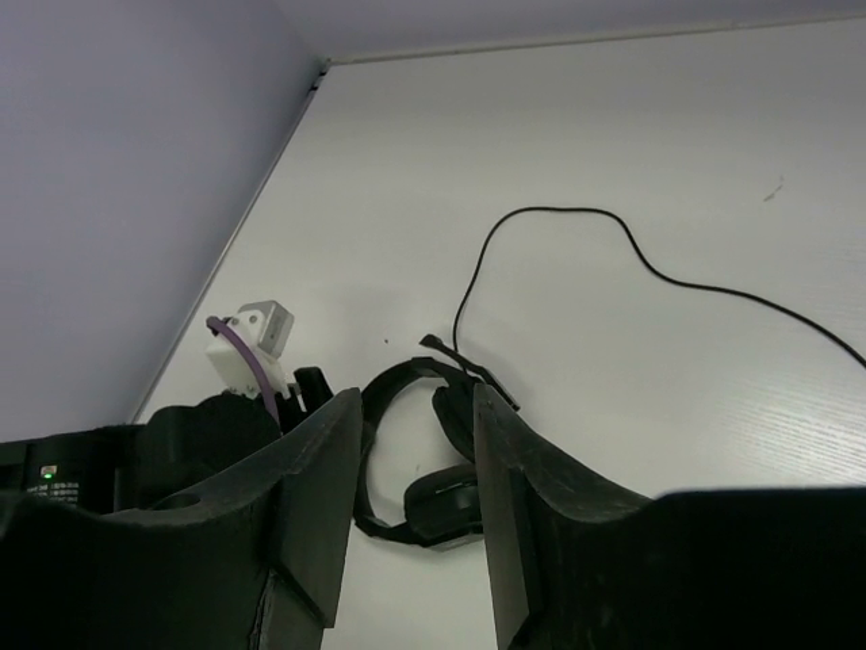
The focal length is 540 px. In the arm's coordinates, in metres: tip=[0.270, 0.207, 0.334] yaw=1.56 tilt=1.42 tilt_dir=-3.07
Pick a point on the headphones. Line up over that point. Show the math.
Headphones: at (440, 504)
Where the gripper would land: (624, 545)
Gap right in the image: about -0.113 m
Gap up in the image: about 0.028 m
Image right, in the arm's axes = (cos(yaw), sin(yaw)) = (cos(1.56), sin(1.56)) = (0.011, 1.000)
Image up, in the arm's axes = (-sin(yaw), cos(yaw)) = (-1.000, 0.011)
Move = gap right * image right + gap up * image up = -0.113 * (0.011, 1.000) + 0.028 * (-1.000, 0.011) = (-0.029, -0.113) m
Goal = tip + move = (0.270, 0.207) + (-0.029, -0.113) = (0.241, 0.094) m
Length of the move = sqrt((-0.029)^2 + (-0.113)^2) = 0.117 m
Lined up already (within 0.02 m)? 0.117 >= 0.02, so no
